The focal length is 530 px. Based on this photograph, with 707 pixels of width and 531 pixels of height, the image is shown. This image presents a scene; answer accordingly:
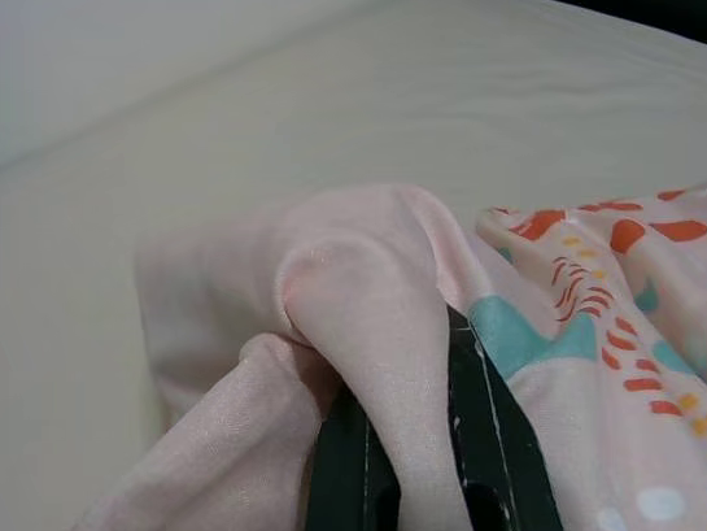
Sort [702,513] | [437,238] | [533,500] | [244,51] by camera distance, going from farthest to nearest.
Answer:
[244,51] > [437,238] > [702,513] > [533,500]

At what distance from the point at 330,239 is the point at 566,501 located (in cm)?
5.8

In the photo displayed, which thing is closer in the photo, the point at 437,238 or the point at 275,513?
the point at 275,513

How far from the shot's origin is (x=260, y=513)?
8.2 centimetres

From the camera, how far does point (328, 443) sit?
7.0 cm

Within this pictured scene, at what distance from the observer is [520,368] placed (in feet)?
0.327

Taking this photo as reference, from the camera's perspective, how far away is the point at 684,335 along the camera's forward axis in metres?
0.134

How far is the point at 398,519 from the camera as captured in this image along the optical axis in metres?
0.064

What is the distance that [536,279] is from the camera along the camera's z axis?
0.156 metres

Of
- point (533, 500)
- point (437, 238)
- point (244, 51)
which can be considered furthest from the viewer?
point (244, 51)

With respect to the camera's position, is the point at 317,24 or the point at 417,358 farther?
the point at 317,24

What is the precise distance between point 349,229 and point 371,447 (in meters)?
0.046

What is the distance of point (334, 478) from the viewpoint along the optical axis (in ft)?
0.215

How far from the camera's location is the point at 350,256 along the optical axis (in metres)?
0.092

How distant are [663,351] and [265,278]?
0.094 m

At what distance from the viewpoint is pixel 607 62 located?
80.0cm

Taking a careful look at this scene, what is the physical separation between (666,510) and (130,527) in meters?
0.087

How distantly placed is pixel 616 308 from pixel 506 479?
0.083 meters

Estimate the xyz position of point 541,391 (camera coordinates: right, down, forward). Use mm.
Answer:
(35, 23, 96)

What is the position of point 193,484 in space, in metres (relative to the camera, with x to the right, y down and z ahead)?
(-0.024, 0.032, 0.079)

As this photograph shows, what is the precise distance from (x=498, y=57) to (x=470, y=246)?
0.794 m

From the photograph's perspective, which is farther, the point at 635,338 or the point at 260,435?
the point at 635,338

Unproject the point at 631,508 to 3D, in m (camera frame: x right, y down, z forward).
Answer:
(0.047, 0.041, 0.088)
